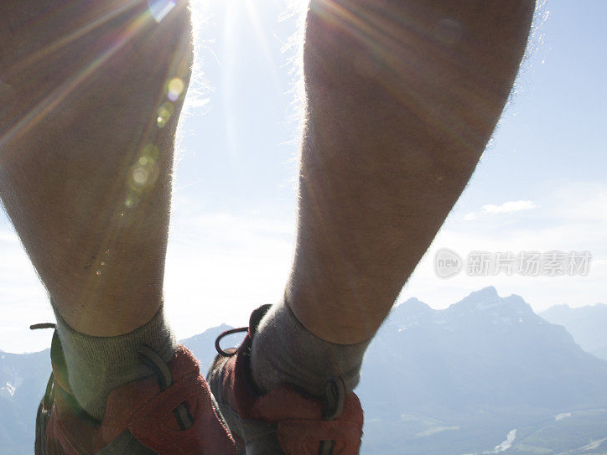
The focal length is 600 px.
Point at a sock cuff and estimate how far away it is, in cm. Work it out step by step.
Position in the image: (117, 342)
Edges: (61, 343), (174, 340)
Span in the image = √((174 - 61)² + (343 - 340)²) = 113 px
Physical span ≈ 8.1 cm
Distance from the camera = focal length × physical span / span in the image = 600 × 8.1 / 113 = 43.0 cm
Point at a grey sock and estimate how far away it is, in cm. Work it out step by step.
Position in the image: (110, 359)
Edges: (68, 377), (171, 333)
Span in the image = √((171 - 68)² + (377 - 333)²) = 112 px
Physical span ≈ 8.2 cm
Distance from the camera = focal length × physical span / span in the image = 600 × 8.2 / 112 = 43.9 cm
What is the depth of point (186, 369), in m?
0.47
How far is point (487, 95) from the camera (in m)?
0.32
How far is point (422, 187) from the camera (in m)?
0.35
